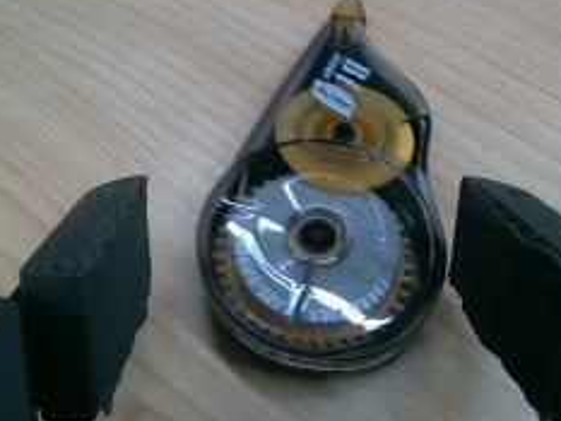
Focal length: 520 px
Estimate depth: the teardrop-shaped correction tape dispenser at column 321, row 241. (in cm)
It's 10.3 cm away.
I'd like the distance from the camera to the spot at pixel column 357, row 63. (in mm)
It's about 126 mm away.
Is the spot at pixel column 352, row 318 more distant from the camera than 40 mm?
yes
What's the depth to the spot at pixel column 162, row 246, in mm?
Roughly 117 mm.
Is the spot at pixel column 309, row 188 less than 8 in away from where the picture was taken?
yes
